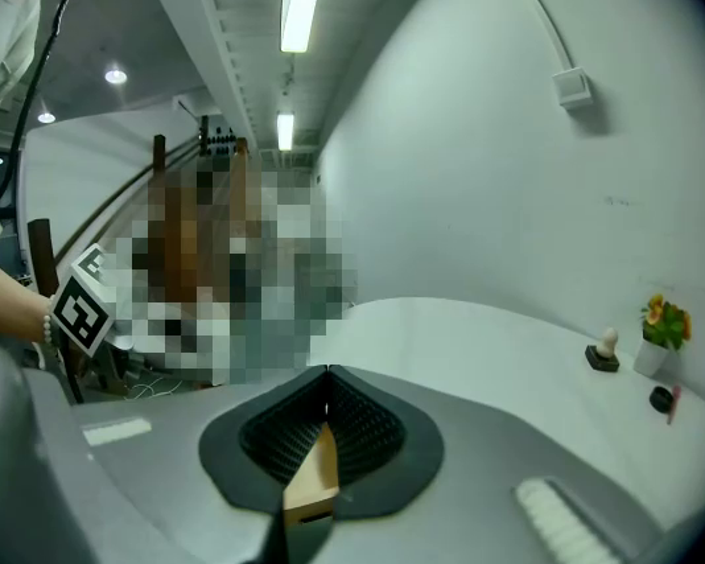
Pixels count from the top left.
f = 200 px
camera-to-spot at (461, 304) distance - 57.8 cm
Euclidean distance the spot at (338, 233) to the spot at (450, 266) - 165.4 cm
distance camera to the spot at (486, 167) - 53.9 cm
